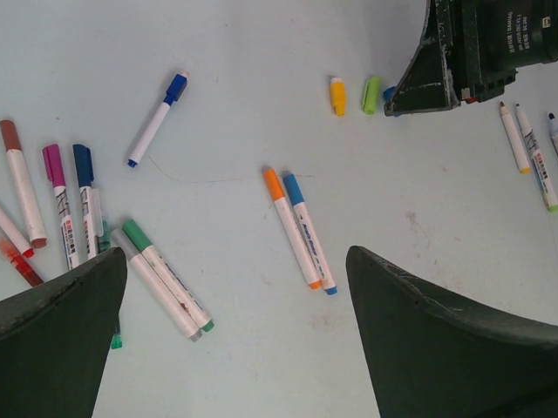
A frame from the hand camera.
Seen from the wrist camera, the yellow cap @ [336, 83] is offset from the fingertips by 0.103 m right.
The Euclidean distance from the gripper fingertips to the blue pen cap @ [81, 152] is 0.249 m.
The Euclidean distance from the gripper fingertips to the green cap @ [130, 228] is 0.213 m.
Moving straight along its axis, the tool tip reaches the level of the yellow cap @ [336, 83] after 0.275 m.
